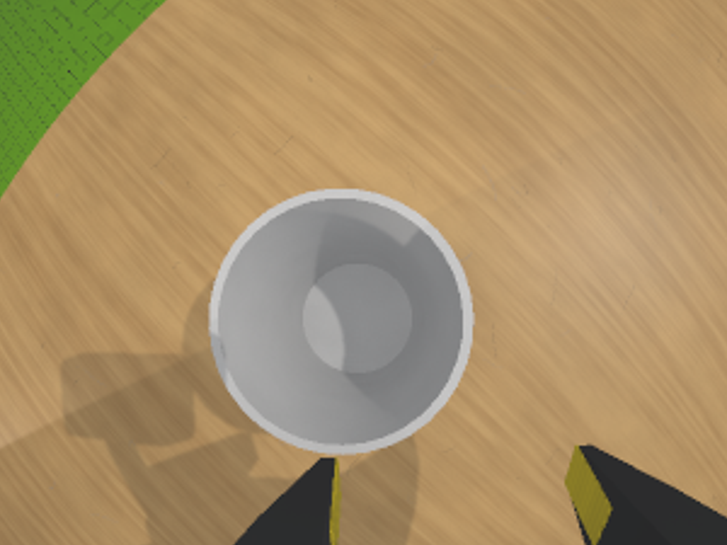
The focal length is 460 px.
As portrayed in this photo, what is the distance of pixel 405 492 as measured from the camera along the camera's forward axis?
0.647ft

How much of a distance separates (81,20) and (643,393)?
1624 mm

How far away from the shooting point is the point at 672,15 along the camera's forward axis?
20.9 cm

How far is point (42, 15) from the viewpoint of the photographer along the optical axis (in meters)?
1.127

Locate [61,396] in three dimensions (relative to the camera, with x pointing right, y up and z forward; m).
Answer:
(-0.172, -0.065, 0.213)

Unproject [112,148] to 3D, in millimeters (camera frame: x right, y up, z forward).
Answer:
(-138, 71, 222)

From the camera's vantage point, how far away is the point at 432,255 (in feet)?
0.455

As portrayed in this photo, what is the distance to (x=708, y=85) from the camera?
20.4 cm

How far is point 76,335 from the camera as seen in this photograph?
21.5 cm

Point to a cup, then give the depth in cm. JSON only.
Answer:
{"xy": [340, 320], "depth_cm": 20.2}

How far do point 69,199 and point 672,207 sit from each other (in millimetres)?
328

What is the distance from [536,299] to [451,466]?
8.8 centimetres

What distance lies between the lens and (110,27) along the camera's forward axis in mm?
1091

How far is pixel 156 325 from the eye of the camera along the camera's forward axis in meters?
0.212
